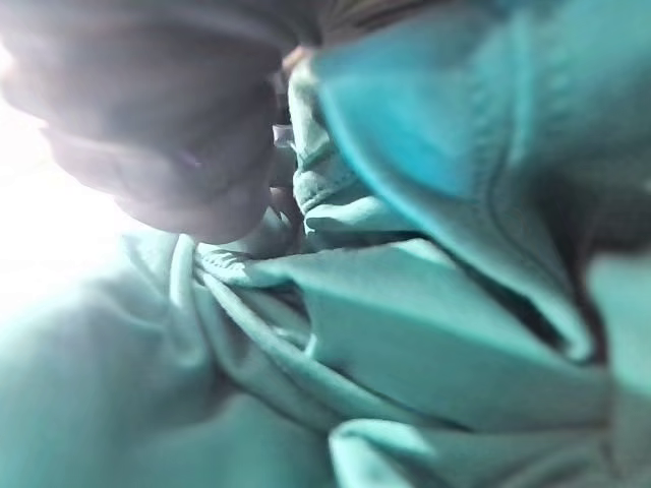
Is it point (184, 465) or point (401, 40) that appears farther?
point (184, 465)

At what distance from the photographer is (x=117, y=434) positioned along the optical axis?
7.0 centimetres

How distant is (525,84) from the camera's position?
0.043 m

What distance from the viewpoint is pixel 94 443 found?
0.068m

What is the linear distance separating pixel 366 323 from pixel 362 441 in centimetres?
2.2

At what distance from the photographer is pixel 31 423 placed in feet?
0.219

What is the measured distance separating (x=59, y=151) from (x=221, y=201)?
3.0 cm

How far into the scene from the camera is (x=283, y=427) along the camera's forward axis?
0.074m

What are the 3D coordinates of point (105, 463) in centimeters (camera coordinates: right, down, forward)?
(-4.2, 4.2, 6.6)

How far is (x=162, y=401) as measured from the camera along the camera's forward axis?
7.7 centimetres

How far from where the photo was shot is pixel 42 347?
7.6cm

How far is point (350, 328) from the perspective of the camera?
0.068m

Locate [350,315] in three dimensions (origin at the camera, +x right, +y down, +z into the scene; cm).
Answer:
(0.9, 1.2, 6.8)

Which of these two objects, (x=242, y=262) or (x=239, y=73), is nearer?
(x=239, y=73)

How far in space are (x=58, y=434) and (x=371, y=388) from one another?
0.067 metres

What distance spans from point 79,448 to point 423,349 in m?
0.073

